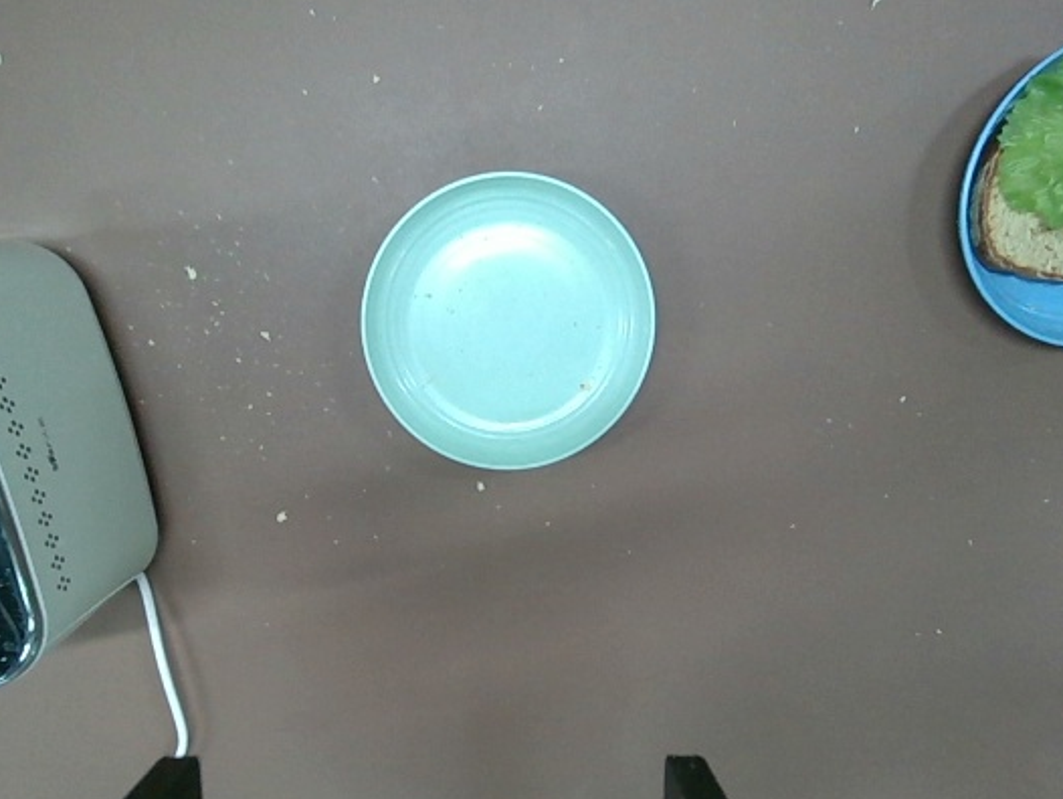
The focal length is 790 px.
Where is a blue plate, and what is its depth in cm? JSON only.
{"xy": [508, 300], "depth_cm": 54.2}
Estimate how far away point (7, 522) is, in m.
0.41
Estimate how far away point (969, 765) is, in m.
0.64
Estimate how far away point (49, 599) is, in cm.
43.2
